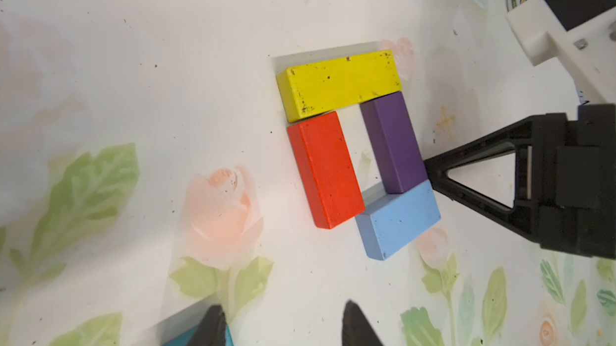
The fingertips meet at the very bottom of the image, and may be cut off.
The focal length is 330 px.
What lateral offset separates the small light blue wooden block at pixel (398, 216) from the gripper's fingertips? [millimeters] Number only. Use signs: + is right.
+72
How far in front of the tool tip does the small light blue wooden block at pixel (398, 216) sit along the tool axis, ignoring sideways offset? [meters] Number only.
0.108
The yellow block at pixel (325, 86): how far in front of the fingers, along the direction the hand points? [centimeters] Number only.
13.2
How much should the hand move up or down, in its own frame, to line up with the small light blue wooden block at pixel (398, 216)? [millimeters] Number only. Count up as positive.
-52
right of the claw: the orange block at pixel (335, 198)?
Yes.
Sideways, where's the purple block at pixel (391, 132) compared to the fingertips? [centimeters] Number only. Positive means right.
+7.0
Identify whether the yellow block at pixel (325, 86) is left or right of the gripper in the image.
right
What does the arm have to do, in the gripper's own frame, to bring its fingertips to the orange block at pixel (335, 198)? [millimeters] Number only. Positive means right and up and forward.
(+28, -29, +95)
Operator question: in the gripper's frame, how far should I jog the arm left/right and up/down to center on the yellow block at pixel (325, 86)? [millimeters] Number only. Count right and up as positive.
(+23, +22)
